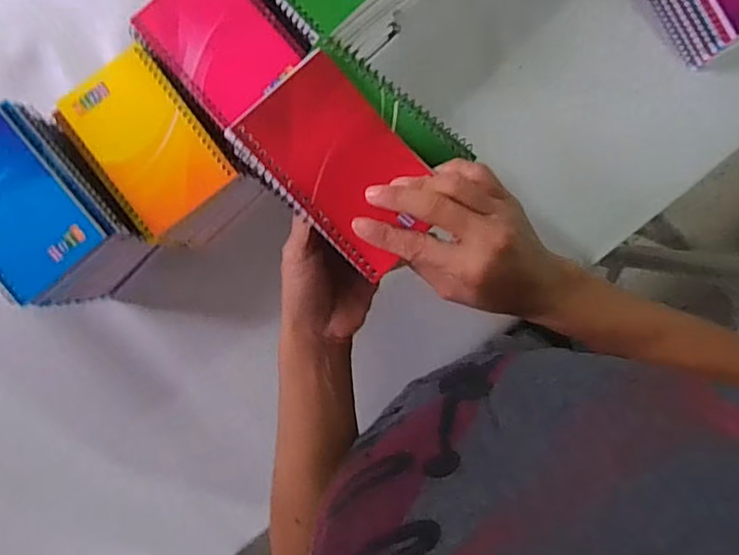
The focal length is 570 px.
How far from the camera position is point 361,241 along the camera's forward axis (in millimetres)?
365

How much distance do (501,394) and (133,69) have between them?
36.3 cm

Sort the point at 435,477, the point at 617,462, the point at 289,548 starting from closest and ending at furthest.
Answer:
the point at 617,462
the point at 435,477
the point at 289,548

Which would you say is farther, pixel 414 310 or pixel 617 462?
pixel 414 310

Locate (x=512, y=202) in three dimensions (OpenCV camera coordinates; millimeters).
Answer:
(92, -48, 363)

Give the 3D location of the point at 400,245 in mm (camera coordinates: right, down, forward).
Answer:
(19, -20, 353)

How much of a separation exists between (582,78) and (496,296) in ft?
1.009

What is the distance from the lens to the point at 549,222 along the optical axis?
1.839ft

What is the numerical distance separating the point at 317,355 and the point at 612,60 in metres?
0.412

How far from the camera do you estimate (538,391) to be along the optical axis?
325 mm

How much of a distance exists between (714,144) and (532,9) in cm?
22.0

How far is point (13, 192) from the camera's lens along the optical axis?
41.5 cm

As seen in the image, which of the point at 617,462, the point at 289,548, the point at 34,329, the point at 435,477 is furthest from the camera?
the point at 34,329

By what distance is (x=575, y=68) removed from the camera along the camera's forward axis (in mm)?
551

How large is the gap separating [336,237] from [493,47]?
1.006ft

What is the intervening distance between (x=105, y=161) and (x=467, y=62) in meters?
0.345

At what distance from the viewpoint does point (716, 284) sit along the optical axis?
1.432 meters

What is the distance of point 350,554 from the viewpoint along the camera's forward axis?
0.949 ft

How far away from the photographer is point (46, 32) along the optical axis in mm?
542

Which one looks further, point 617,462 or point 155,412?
point 155,412

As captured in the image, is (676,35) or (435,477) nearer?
(435,477)

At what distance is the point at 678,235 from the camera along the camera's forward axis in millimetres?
1283

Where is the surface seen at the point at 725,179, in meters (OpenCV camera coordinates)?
(0.864, -0.238, 1.372)
